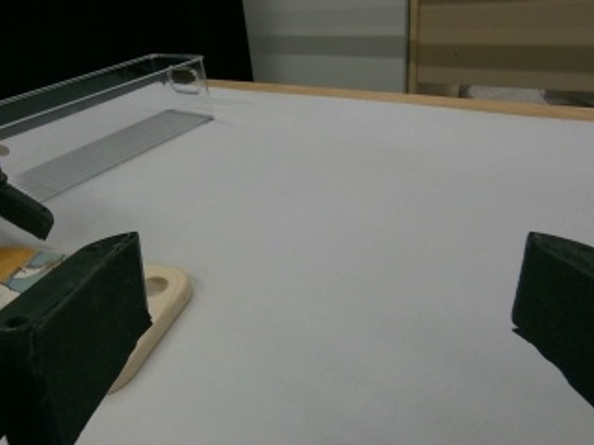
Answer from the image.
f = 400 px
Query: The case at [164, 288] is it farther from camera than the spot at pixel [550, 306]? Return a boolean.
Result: true
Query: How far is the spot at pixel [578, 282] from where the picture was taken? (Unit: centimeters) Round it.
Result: around 7 cm
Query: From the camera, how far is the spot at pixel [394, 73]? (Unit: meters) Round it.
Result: around 1.50 m
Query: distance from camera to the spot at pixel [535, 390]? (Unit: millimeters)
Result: around 165 mm
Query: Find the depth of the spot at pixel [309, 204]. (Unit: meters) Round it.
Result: around 0.30 m
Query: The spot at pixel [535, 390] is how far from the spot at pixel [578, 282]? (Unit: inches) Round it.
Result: around 5 in
